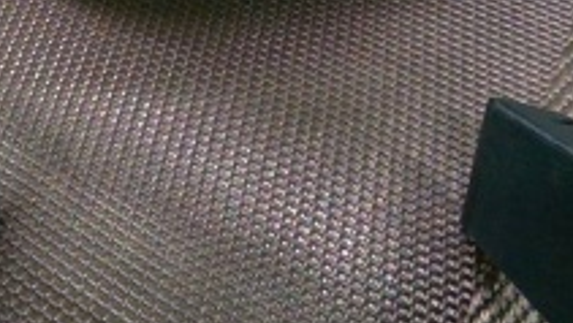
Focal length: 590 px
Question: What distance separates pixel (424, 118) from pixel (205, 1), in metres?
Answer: Somewhere around 0.049 metres.

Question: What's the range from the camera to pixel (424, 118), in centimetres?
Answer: Its depth is about 11.8 centimetres.

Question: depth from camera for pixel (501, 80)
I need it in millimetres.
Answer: Close to 124 millimetres.

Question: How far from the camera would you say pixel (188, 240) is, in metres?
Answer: About 0.102 metres.

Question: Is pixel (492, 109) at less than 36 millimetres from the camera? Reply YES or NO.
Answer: NO

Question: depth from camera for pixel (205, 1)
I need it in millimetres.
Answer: About 120 millimetres.

